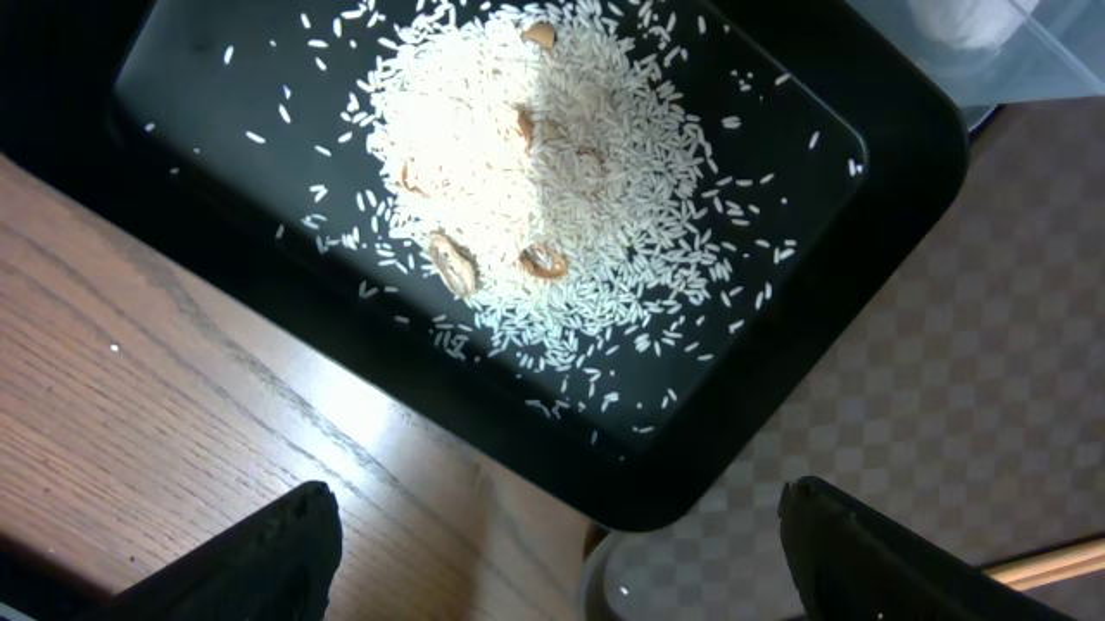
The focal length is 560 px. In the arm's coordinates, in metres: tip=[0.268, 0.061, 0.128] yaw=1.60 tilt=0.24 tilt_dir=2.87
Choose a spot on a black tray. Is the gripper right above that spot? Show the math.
Black tray: pixel (634, 482)
Spot straight below the gripper: (531, 317)
Gap right in the image ≈ 0.042 m
Gap up in the image ≈ -0.069 m
Image right, in the arm's axes = (cos(yaw), sin(yaw)) = (cos(1.60), sin(1.60)) = (-0.029, 1.000)
Image up, in the arm's axes = (-sin(yaw), cos(yaw)) = (-1.000, -0.029)
Move = gap right * image right + gap up * image up = 0.042 * (-0.029, 1.000) + (-0.069) * (-1.000, -0.029) = (0.068, 0.044) m
Target = tip + move = (0.268, 0.061) + (0.068, 0.044) = (0.336, 0.105) m
Length of the move = sqrt(0.068^2 + 0.044^2) = 0.081 m
Lined up (within 0.02 m)? 0.081 >= 0.02, so no
